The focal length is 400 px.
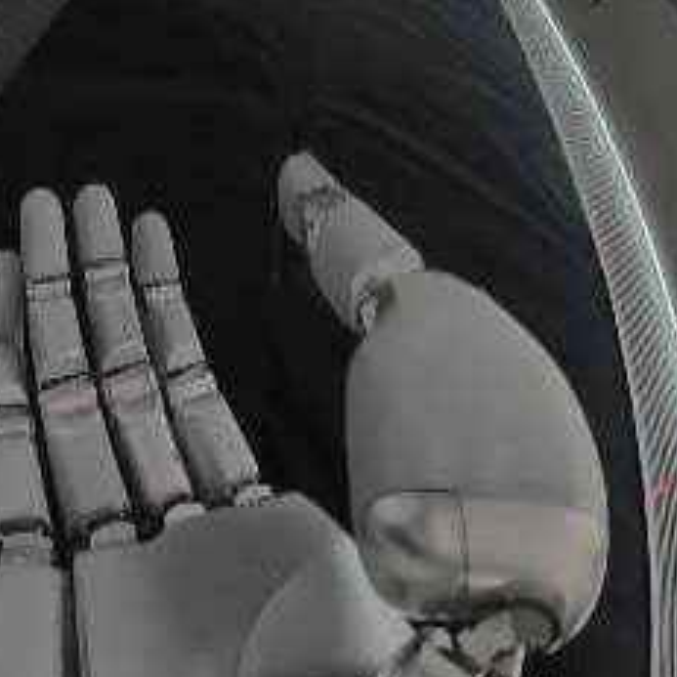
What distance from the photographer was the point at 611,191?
61.36 inches

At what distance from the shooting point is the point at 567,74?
1849 mm

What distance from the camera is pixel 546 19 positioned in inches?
78.49

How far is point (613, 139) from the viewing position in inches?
61.68
